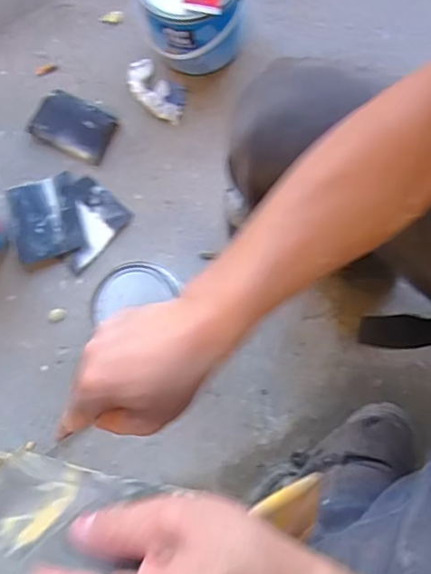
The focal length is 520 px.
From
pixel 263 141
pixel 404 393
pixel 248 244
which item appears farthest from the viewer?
pixel 404 393

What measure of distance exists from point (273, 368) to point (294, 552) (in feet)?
1.738

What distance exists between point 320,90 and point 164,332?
20.2 cm

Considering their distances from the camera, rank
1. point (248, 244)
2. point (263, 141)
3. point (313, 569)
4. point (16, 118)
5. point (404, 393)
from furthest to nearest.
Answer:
point (16, 118)
point (404, 393)
point (263, 141)
point (248, 244)
point (313, 569)

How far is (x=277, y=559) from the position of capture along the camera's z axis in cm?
26.2

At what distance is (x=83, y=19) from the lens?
87.4 centimetres

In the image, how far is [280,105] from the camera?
1.161ft

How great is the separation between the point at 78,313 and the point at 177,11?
1.585ft

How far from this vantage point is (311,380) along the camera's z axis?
0.792m

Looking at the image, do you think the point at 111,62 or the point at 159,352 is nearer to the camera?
the point at 159,352

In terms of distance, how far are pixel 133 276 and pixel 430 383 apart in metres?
0.453

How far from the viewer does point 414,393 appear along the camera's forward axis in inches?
30.42

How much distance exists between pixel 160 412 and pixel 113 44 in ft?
2.484

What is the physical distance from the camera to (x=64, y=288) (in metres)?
0.829

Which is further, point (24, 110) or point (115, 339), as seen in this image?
point (24, 110)

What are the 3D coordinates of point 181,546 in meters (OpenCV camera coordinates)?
(-0.016, 0.118, 0.255)

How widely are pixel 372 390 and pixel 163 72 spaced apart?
0.614 m

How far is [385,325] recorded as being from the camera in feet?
1.672

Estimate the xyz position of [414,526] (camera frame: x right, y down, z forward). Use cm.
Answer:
(13.3, 15.8, 36.7)

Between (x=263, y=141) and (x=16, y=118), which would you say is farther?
(x=16, y=118)

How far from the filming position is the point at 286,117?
0.350 meters

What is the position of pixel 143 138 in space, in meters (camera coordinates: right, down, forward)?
(-0.122, -0.251, 0.848)

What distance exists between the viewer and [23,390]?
0.822 m
